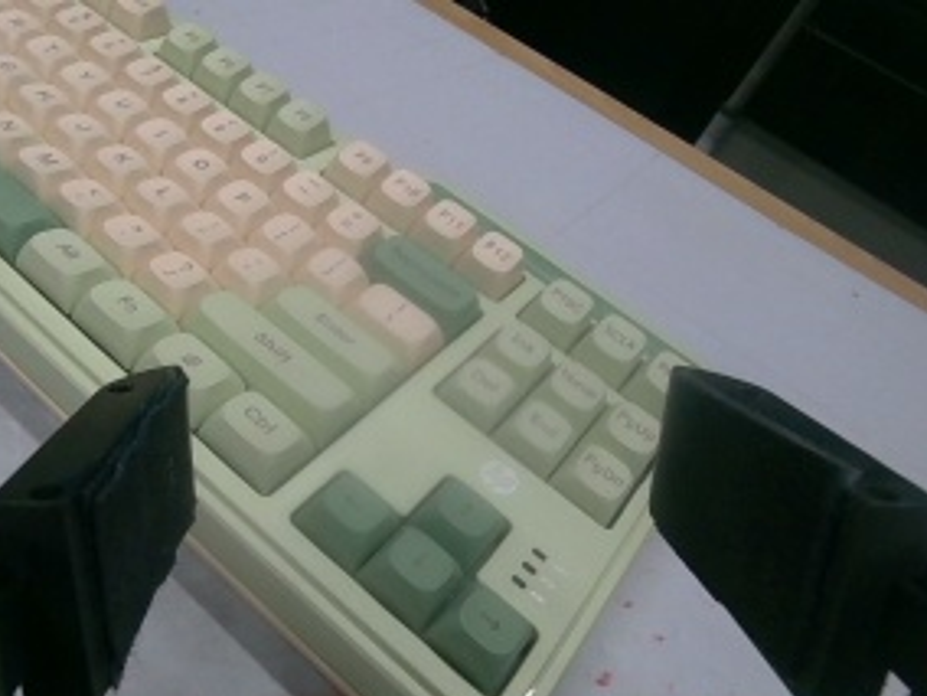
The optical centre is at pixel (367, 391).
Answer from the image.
camera frame is x right, y down, z forward. where is the Ctrl key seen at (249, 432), in inches?
Answer:
(-1.1, 0.4, 6.4)
